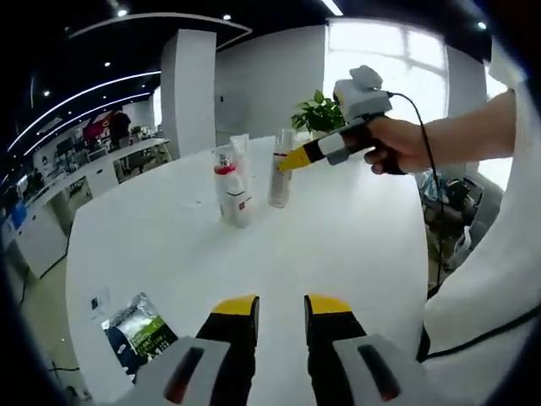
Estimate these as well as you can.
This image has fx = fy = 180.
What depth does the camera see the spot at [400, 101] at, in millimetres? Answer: I'd say 1497 mm.
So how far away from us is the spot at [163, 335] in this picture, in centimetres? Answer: 16.9 cm.
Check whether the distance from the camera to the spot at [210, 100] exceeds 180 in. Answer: no
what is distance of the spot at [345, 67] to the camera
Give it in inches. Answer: The depth is 65.4 in.
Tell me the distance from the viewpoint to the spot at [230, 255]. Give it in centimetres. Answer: About 31.8 cm.
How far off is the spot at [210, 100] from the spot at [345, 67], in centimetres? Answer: ~205.7 cm
